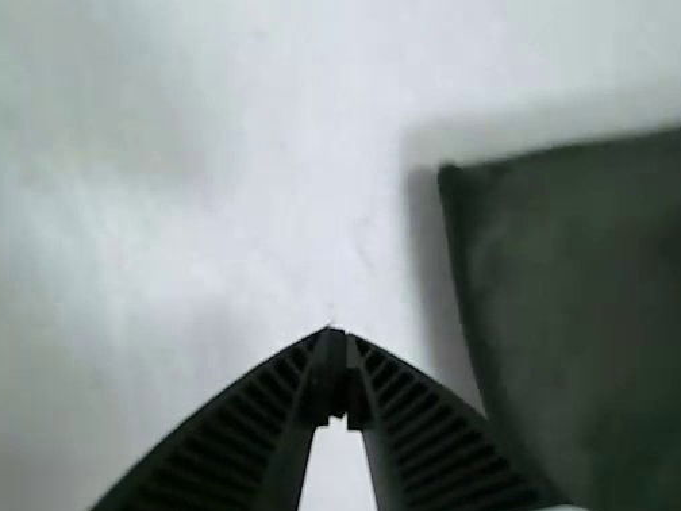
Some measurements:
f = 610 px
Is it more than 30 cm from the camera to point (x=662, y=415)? No
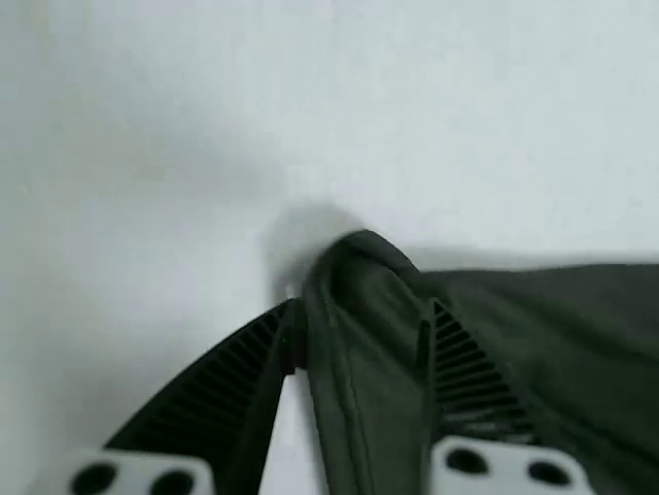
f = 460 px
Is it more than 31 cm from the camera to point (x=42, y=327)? No
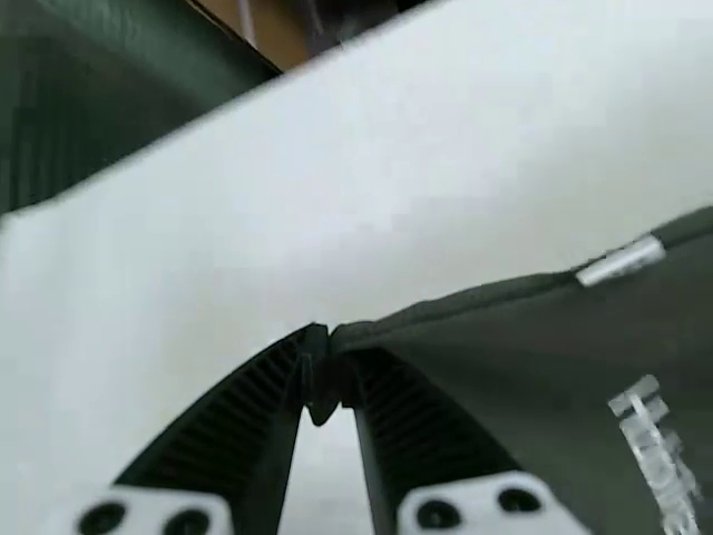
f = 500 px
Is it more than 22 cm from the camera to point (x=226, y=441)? No
